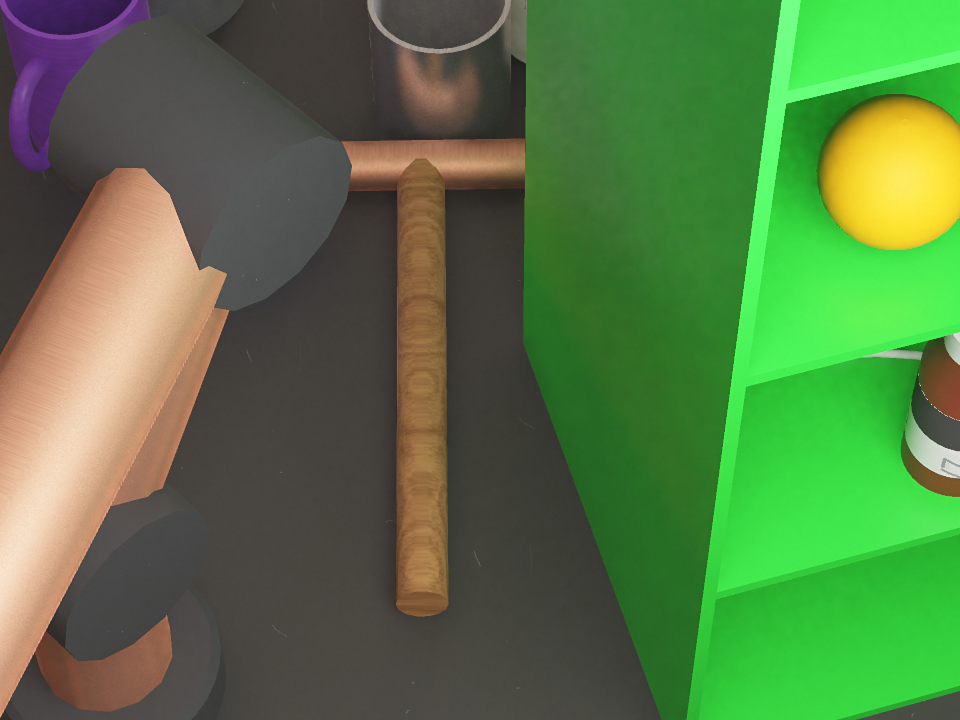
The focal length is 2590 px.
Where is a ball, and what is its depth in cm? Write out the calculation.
Location: (892, 171)
Opposite edges: (888, 94), (888, 249)
Size in the image = 249 − 94 = 155 px
Physical size ≈ 5.5 cm
Distance = focal length × physical size ÷ size in the image = 2590 × 5.5 ÷ 155 = 91.9 cm
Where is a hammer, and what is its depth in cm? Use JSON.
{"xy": [426, 334], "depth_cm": 129.7}
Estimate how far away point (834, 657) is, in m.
1.217
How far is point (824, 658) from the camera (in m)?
1.216
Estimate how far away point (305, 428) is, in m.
1.297
